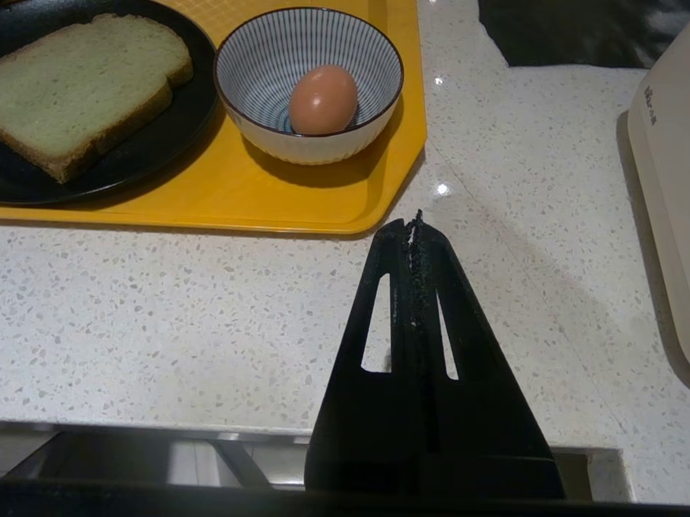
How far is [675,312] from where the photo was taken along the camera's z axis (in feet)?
0.833

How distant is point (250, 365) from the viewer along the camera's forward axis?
258 millimetres

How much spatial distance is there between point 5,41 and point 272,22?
0.207m

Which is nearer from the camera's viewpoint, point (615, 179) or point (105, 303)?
point (105, 303)

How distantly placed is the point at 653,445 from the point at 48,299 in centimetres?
35.1

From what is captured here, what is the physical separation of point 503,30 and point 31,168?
38.3 cm

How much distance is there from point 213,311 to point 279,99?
155mm

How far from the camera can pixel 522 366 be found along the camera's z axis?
0.262m

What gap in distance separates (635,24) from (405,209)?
32.0 cm

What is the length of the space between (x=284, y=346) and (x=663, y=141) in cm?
26.2

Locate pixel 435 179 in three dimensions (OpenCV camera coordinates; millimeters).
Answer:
(64, -55, 322)

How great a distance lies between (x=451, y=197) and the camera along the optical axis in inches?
12.41

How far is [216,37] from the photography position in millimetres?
383

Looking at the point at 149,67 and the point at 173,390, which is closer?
the point at 173,390

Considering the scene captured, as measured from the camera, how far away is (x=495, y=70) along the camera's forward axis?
0.379 m

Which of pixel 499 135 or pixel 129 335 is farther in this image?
pixel 499 135

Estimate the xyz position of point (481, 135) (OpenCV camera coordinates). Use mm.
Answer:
(103, -92, 344)

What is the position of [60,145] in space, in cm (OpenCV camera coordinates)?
(-17.4, -6.9, 29.0)

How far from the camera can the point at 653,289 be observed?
289 millimetres

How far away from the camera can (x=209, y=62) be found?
34.0 cm

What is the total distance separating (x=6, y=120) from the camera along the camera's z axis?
0.976ft
